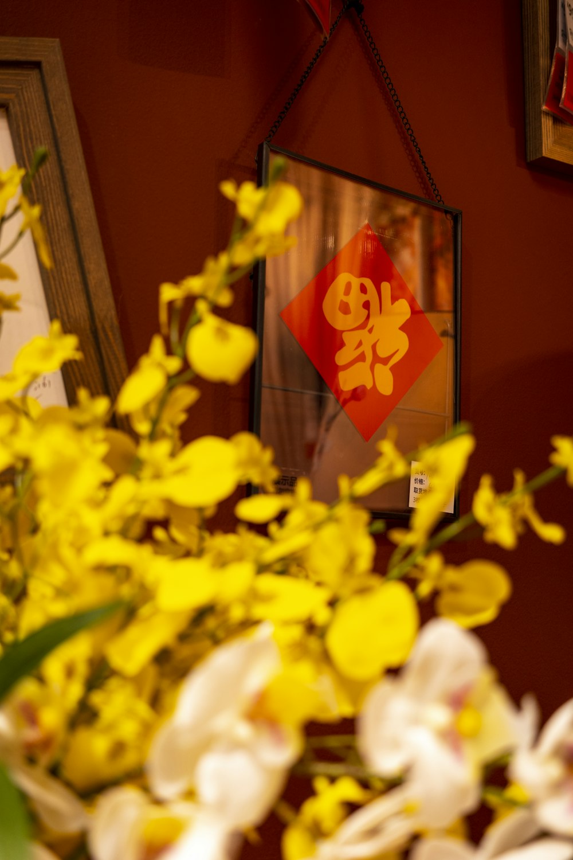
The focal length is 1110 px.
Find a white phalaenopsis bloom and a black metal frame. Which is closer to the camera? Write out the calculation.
White phalaenopsis bloom: pixel (439, 723), depth ≈ 42.8 cm
Black metal frame: pixel (261, 297), depth ≈ 76.7 cm
Compare the depths: 42.8 < 76.7
Closer: white phalaenopsis bloom
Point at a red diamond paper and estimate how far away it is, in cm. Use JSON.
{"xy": [362, 330], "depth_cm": 81.4}
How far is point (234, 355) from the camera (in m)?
0.473
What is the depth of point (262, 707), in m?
0.432
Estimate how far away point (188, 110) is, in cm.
77.3
